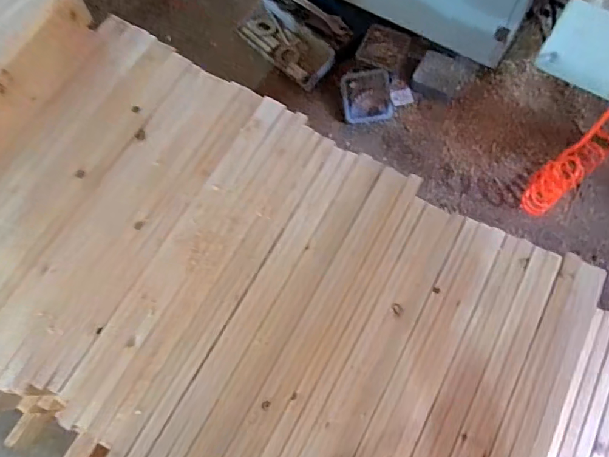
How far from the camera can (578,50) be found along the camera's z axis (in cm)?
71.5

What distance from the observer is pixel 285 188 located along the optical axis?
60.6cm

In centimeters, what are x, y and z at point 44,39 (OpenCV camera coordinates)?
(-38.6, -28.0, 66.8)

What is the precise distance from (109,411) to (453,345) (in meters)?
0.417

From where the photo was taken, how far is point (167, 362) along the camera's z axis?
0.524m

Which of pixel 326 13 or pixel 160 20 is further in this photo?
pixel 160 20

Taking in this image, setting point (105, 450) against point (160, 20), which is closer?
point (105, 450)

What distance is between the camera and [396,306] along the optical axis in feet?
1.739

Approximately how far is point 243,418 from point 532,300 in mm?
383

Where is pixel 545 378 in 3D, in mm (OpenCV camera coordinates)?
(288, 179, 489)

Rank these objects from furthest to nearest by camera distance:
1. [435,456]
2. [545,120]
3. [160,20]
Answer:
[160,20] → [545,120] → [435,456]

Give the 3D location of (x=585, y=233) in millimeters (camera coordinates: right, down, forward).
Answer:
(846, 16, 1239)

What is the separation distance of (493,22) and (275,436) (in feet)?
4.197

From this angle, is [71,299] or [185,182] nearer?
[71,299]

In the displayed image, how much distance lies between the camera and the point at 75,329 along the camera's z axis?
0.542 m

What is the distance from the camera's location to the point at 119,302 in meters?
0.554

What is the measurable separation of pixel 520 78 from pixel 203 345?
1.416m

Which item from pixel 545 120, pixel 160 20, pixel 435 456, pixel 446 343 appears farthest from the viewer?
pixel 160 20

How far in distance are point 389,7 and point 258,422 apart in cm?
139.6

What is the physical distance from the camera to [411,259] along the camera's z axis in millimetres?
555

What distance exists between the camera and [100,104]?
0.674 m

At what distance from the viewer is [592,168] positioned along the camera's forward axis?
126.7 cm

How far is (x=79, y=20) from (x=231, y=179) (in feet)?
1.216
